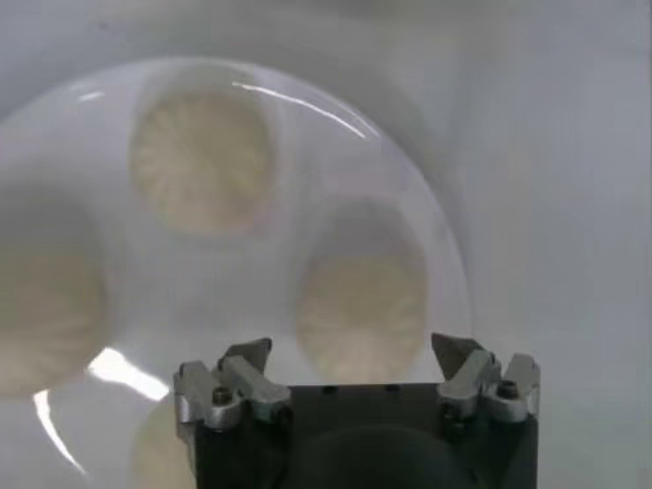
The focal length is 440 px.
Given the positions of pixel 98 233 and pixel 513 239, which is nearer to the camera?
pixel 98 233

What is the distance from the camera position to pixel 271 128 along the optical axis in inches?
10.69

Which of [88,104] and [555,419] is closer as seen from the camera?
[88,104]

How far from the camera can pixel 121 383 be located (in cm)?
26.2

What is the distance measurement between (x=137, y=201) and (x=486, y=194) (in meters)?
0.23

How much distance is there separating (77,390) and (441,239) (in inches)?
9.35

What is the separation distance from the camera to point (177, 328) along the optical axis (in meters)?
0.27

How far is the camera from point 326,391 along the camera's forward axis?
0.16m

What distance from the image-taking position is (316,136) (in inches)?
10.81

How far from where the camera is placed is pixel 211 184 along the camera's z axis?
10.66 inches

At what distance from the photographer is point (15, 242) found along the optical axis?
0.25m

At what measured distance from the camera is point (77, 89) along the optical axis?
0.24 m

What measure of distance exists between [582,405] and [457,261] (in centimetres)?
14.7

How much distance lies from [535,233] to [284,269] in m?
0.18

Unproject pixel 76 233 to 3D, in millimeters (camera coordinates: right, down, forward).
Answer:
(-145, -6, 258)

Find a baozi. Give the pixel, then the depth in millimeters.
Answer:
(361, 298), 281 millimeters

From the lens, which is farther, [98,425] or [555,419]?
[555,419]

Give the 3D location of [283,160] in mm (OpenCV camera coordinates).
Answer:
(-26, -53, 276)
